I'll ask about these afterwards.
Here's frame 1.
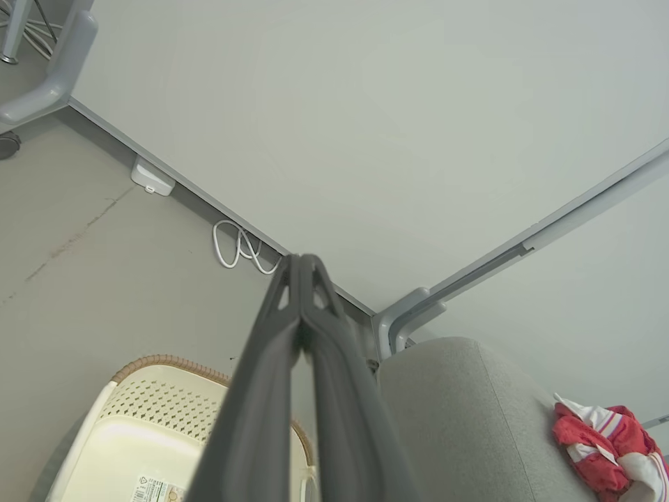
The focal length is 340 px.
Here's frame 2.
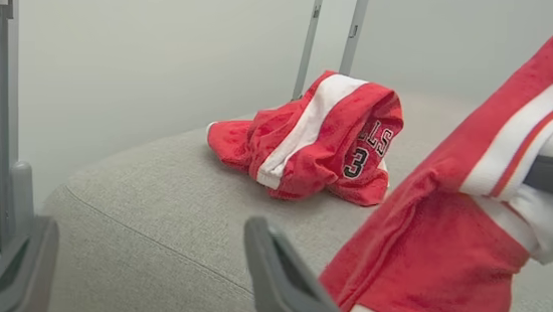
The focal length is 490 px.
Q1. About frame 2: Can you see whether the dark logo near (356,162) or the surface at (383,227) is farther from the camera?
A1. the dark logo near (356,162)

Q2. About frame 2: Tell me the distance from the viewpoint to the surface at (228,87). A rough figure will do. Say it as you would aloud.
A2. one thousand two hundred forty-one millimetres

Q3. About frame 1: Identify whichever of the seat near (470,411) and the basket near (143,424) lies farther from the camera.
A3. the seat

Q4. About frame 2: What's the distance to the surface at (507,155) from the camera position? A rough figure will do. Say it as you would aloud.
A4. two hundred twenty-seven millimetres

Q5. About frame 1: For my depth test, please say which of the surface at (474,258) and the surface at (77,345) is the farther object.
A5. the surface at (474,258)

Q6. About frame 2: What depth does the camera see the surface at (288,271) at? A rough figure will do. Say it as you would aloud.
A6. eighty-five millimetres

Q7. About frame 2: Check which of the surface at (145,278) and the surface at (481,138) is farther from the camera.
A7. the surface at (145,278)

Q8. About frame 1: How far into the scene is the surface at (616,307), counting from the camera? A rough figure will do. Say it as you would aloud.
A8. nine hundred eighty-one millimetres

